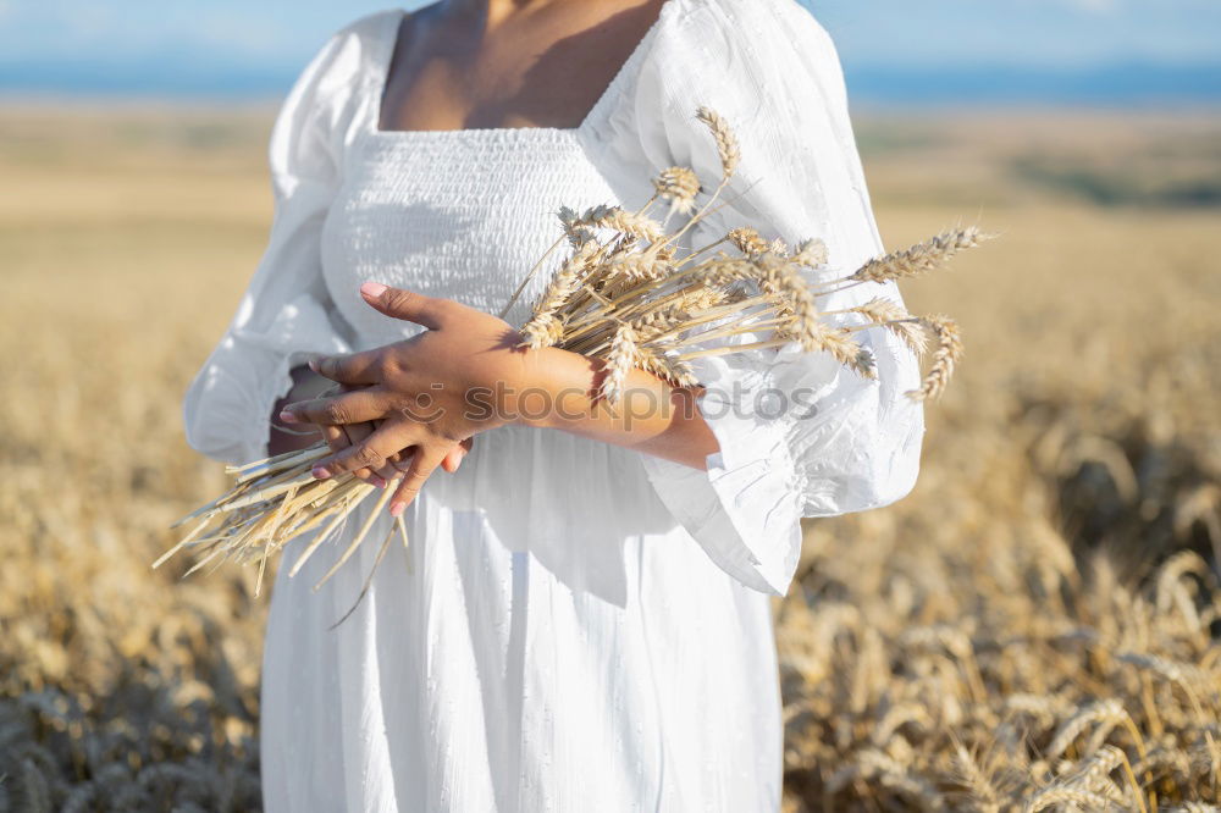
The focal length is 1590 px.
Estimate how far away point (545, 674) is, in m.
1.163
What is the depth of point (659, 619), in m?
1.210
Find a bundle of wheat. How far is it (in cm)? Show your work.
Pixel: (624, 333)
Endpoints: (154, 565), (972, 230)
Apparent span = √((972 − 154)² + (565 − 230)²) = 884 px
True span ≈ 60.0 cm
Depth = focal length × true span / apparent span = 1590 × 60.0 / 884 = 107.9 cm
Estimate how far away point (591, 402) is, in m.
1.077
